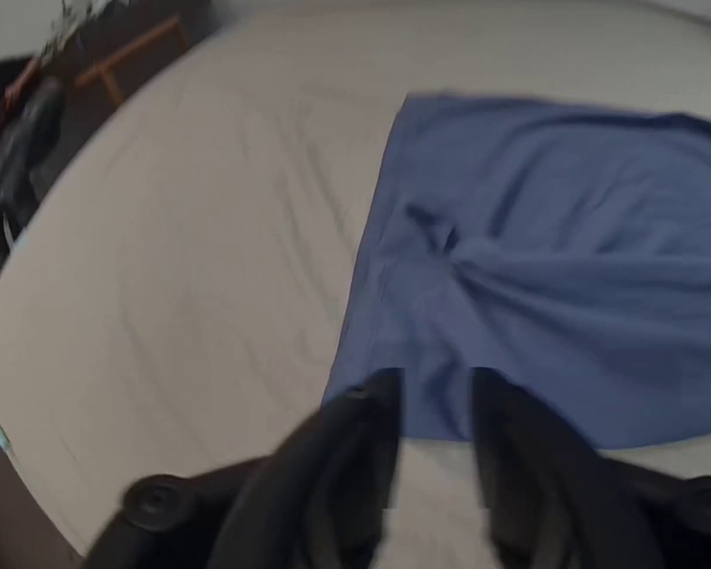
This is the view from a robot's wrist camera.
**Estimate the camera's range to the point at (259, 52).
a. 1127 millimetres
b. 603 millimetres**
b

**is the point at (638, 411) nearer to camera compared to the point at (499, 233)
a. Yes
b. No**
a

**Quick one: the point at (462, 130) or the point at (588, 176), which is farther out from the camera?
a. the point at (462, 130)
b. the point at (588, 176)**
a

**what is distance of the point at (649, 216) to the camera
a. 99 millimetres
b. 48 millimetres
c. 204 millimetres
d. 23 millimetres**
c

